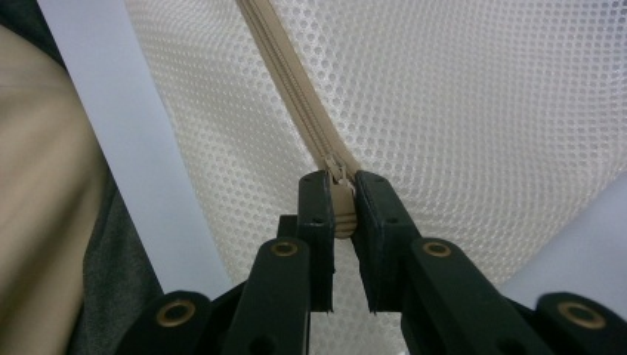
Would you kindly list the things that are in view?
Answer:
I can see a black gripper, a beige zipper, white mesh fabric, a pale flat surface, and some beige and dark grey fabric.
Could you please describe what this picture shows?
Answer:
A black two-fingered gripper is closed around the beige pull of a zipper on white mesh fabric, with a pale surface underneath and beige and dark grey fabric at the left.
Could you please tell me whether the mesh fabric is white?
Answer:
Yes, the mesh fabric is white.
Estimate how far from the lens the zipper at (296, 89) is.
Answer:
approx. 10.5 cm
